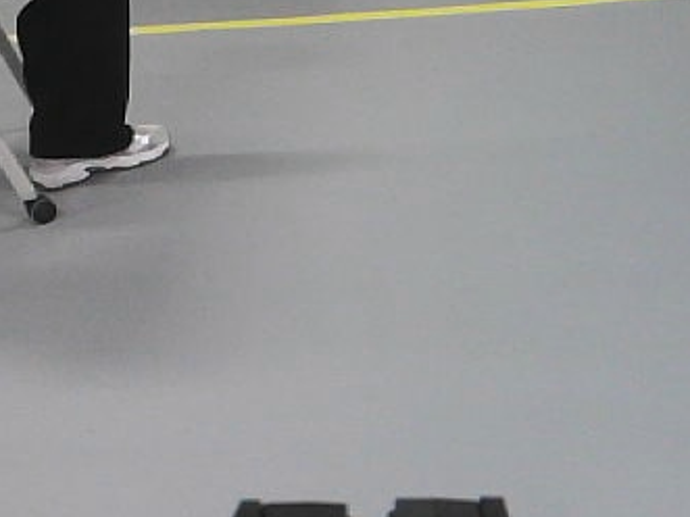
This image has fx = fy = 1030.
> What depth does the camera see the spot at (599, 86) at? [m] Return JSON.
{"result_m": 2.31}
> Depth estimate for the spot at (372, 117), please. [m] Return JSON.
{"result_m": 2.29}
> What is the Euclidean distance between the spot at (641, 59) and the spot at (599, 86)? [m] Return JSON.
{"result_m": 0.17}
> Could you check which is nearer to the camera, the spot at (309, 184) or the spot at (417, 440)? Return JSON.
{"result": "spot at (417, 440)"}
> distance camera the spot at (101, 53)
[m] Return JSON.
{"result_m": 2.05}
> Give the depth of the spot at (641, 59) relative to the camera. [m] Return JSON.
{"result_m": 2.41}
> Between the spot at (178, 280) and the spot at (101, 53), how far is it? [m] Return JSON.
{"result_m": 0.52}
